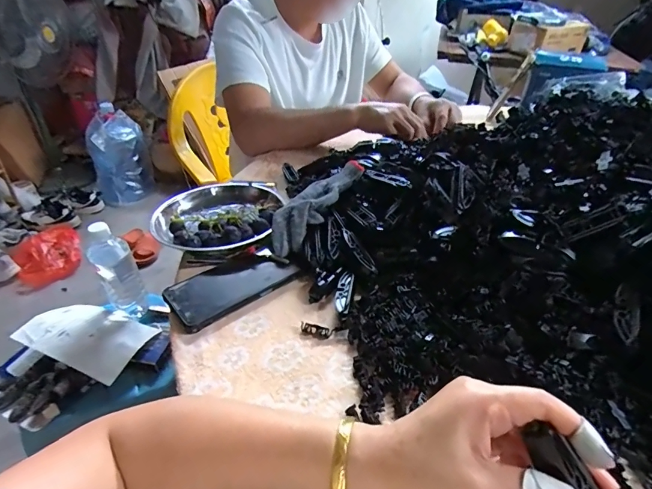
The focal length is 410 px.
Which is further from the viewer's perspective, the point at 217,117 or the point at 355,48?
the point at 217,117

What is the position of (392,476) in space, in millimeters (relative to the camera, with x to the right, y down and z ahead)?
(36, 127, 222)

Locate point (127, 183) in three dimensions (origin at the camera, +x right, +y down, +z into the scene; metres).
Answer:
(-1.152, -0.354, 2.352)

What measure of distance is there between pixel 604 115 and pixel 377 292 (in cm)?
32.8

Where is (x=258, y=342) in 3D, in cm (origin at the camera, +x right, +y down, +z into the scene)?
(-7.0, 10.2, 42.3)

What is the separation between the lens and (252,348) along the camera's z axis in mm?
415

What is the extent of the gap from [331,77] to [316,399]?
94.0 cm

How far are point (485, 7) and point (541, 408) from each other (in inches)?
105.54

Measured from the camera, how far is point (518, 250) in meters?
0.422

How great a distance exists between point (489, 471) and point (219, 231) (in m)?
0.428

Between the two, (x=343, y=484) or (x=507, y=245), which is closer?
(x=343, y=484)

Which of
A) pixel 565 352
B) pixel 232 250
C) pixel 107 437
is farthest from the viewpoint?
pixel 232 250

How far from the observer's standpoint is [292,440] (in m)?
0.257

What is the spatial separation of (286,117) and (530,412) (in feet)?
2.362

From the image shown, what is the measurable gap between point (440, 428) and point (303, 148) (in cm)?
69.0

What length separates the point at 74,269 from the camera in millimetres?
1777

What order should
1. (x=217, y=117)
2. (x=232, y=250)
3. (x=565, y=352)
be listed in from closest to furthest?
(x=565, y=352), (x=232, y=250), (x=217, y=117)

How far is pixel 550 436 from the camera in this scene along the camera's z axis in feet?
0.696

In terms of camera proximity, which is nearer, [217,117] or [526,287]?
[526,287]

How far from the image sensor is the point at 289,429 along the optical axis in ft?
0.851

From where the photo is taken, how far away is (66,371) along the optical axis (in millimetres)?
677

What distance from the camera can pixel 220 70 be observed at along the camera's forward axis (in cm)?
90.9

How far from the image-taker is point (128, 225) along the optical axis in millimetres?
2103
